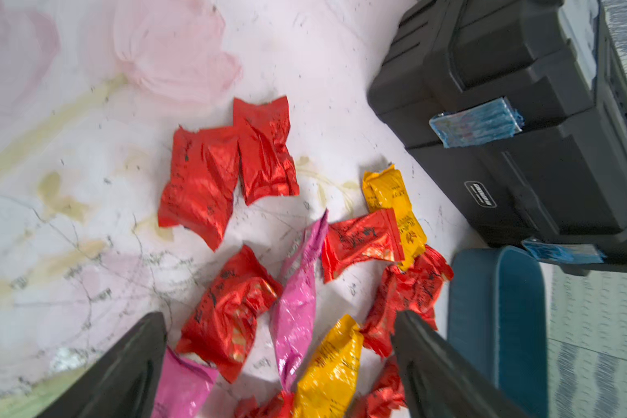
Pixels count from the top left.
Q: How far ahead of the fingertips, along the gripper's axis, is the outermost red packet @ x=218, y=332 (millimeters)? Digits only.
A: 67
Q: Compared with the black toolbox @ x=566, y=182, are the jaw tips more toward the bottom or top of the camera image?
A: bottom
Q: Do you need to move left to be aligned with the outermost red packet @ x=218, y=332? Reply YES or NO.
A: YES
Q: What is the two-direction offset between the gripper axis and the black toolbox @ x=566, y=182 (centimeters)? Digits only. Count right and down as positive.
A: +31.5, +5.7
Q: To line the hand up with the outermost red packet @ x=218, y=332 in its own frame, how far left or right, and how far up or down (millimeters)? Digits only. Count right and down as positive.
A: -45, +100
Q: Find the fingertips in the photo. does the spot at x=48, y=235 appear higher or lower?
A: higher
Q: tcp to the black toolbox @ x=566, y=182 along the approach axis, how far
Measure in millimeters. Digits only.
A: 201
